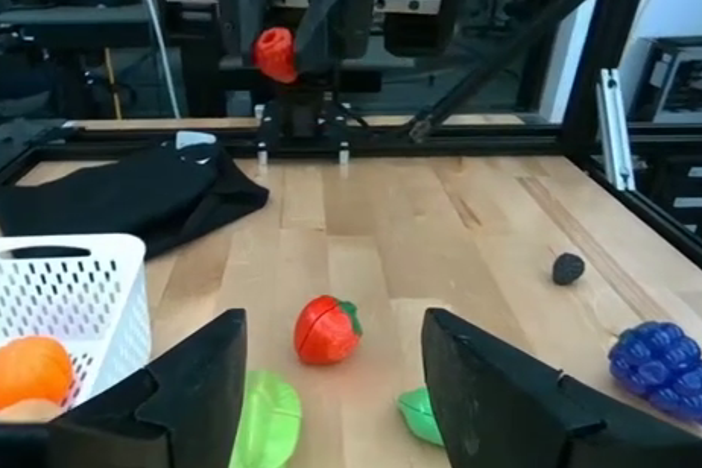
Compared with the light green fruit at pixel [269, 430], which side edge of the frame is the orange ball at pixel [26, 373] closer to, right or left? Left.
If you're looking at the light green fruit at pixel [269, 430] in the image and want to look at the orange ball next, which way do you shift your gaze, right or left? Left.
